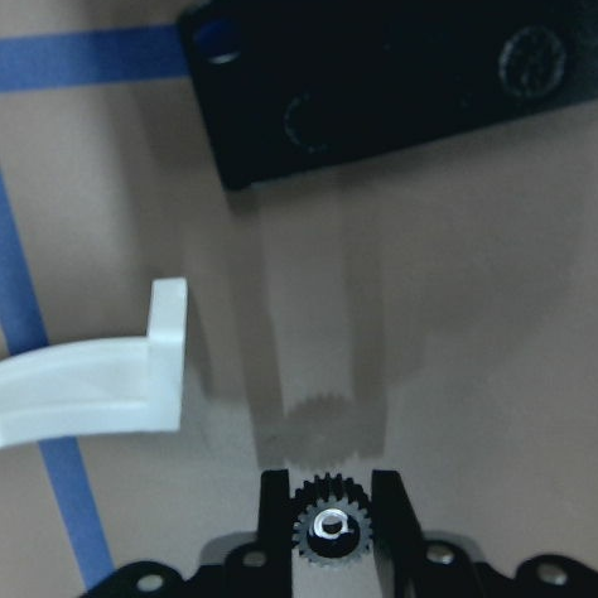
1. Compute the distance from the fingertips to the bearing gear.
0.8 cm.
